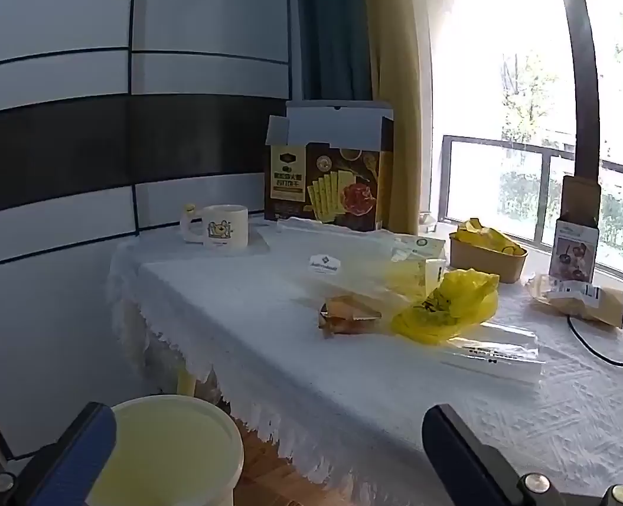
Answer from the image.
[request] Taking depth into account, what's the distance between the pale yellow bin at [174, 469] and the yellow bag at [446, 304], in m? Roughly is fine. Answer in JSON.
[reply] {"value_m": 0.46}
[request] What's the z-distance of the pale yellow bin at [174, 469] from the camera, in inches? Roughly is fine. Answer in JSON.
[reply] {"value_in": 18}
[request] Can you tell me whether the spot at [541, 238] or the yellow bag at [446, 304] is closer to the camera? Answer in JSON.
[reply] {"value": "yellow bag at [446, 304]"}
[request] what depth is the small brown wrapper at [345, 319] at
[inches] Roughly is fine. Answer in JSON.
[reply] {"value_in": 16}
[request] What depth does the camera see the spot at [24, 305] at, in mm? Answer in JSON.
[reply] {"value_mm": 696}
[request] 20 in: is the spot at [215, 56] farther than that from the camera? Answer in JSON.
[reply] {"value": true}
